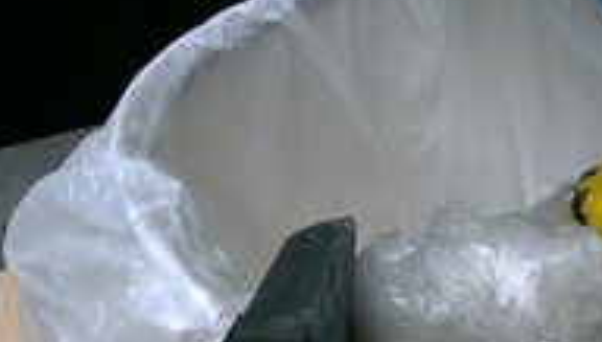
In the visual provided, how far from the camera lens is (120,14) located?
1.217 m

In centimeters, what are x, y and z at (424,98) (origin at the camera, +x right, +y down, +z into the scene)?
(5.9, -3.4, 32.3)

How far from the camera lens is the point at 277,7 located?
25.5 centimetres

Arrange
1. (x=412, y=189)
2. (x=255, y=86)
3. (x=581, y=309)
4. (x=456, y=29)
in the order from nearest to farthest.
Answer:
(x=581, y=309), (x=255, y=86), (x=456, y=29), (x=412, y=189)

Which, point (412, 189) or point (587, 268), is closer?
point (587, 268)

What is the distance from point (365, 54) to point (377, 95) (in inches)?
1.00

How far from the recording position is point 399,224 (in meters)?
0.365

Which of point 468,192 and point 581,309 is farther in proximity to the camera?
point 468,192

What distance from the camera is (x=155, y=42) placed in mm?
1264

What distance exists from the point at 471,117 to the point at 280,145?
0.098 meters

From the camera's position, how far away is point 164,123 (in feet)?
0.739

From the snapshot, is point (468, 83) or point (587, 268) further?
point (468, 83)

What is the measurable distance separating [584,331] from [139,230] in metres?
0.126

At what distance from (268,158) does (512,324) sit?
21.0 cm

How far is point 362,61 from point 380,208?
9.6 cm

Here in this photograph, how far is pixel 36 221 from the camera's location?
217 mm

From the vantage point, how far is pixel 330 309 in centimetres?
8.0

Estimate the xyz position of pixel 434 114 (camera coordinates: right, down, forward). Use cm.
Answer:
(6.5, -2.8, 32.9)

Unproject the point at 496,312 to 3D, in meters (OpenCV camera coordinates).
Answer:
(0.026, 0.019, 0.087)

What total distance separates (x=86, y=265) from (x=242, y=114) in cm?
9.1

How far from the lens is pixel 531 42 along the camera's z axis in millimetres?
282

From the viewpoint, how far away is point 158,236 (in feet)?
0.597

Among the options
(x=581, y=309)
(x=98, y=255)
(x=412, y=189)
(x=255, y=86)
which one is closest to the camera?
(x=581, y=309)
